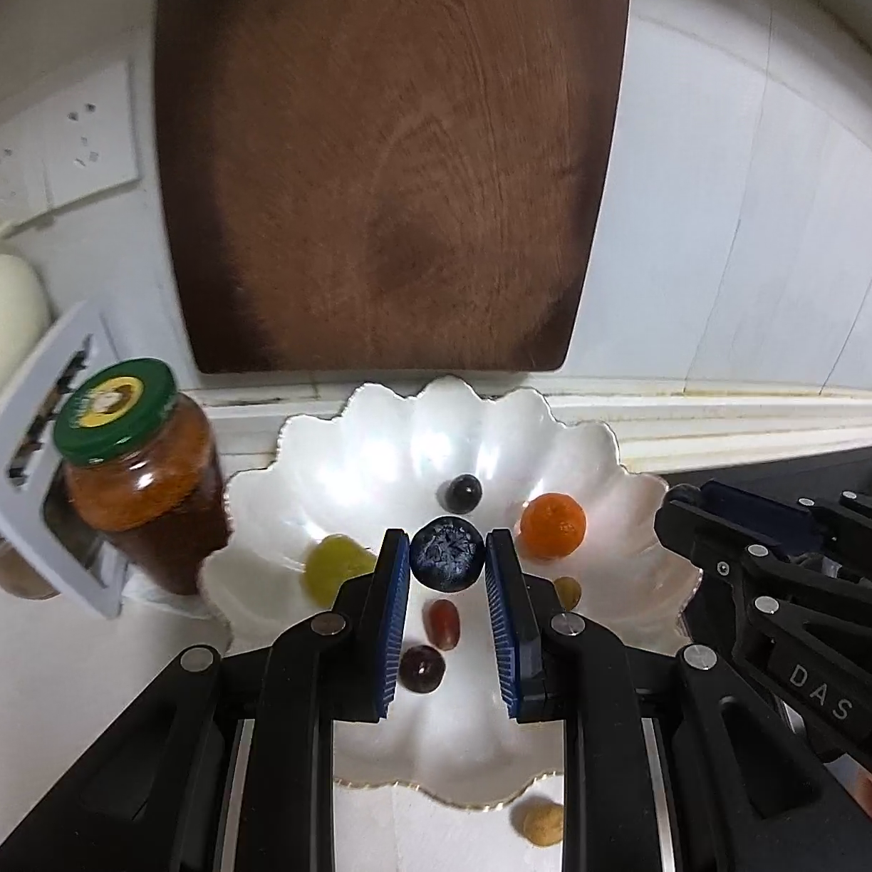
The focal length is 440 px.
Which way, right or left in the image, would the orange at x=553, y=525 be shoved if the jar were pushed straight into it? Right.
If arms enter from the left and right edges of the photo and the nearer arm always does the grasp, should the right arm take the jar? No.
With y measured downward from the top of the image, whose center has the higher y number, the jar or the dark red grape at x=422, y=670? The dark red grape.
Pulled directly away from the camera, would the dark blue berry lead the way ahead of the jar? No.
